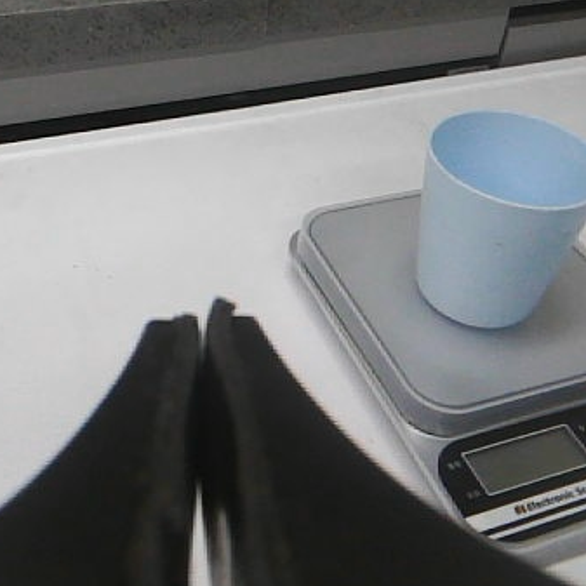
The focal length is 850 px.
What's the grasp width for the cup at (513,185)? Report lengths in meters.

It measures about 0.067 m.

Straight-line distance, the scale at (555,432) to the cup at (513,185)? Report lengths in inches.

roughly 4.6 in

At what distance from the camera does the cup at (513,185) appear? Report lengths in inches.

Its depth is about 16.5 in.

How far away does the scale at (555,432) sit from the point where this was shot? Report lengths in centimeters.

Estimated at 38.1 cm.

